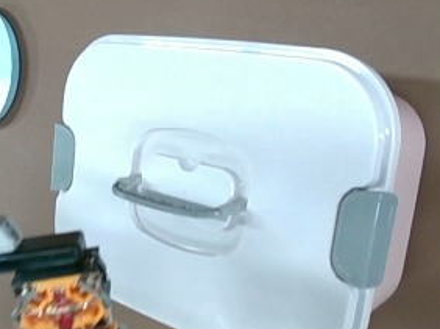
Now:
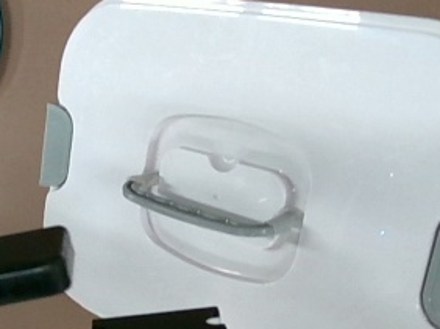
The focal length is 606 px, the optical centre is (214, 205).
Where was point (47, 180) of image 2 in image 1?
[57, 185]
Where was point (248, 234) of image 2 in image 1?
[205, 217]
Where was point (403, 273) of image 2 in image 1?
[317, 241]
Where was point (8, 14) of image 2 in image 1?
[25, 50]
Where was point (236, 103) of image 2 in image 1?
[195, 118]
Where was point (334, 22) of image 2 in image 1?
[261, 54]
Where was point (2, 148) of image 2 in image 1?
[23, 164]
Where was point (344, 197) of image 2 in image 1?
[274, 185]
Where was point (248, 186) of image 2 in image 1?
[207, 181]
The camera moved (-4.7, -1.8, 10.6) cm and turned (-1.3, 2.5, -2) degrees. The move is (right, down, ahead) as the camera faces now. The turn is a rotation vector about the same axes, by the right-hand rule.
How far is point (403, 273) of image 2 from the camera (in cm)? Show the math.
Match in image 1: (317, 241)
Lens distortion: small
With the camera's turn undone = (317, 241) rotated by (1.3, -2.5, 2) degrees = (289, 230)
Disparity in x = 289 − 403 = -114 px
Pixels from centre = 289 − 214 = 75 px
Depth = (focal length × move right − pixels from centre × move ahead) ÷ disparity = (606 × (-4.7) − 75 × 10.6) ÷ (-114) = (-2848.2 − 795) ÷ (-114) = -3643.2 ÷ (-114) = 32.0 cm
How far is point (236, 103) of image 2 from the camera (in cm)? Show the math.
Match in image 1: (195, 118)
Lens distortion: small
With the camera's turn undone = (195, 118) rotated by (1.3, -2.5, 2) degrees = (172, 103)
Disparity in x = 172 − 236 = -64 px
Pixels from centre = 172 − 214 = -42 px
Depth = (focal length × move right − pixels from centre × move ahead) ÷ disparity = (606 × (-4.7) − (-42) × 10.6) ÷ (-64) = (-2848.2 − (-445.2)) ÷ (-64) = -2403 ÷ (-64) = 37.5 cm
